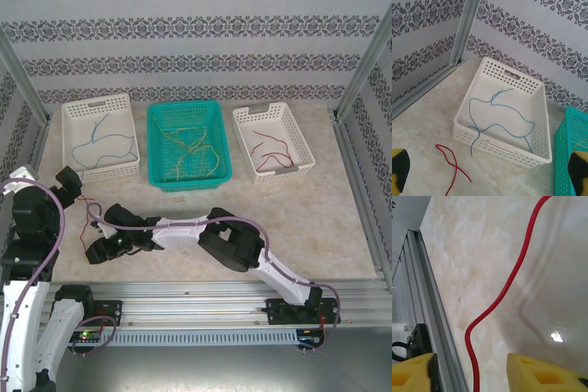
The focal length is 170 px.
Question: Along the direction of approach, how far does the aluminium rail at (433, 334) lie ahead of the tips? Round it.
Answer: Close to 10 cm.

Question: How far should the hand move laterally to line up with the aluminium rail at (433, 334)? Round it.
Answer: It comes to 5 cm left.

